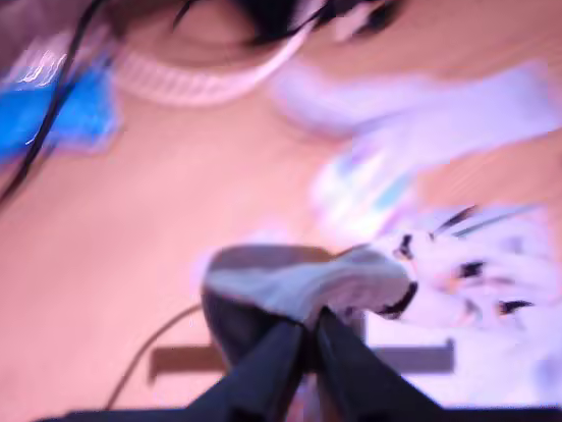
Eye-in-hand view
Given pixel <228, 70> and pixel <55, 369>, return the one farther from the camera.
Answer:
pixel <228, 70>
How far does pixel <433, 182> lie from the point of view of this shot?
Answer:
36.5 centimetres
how far apart pixel <452, 313> and pixel <204, 163>
Answer:
22.6 centimetres
Can you tell me whether pixel <204, 163> or pixel <452, 313> is closer to the camera?
Answer:
pixel <452, 313>
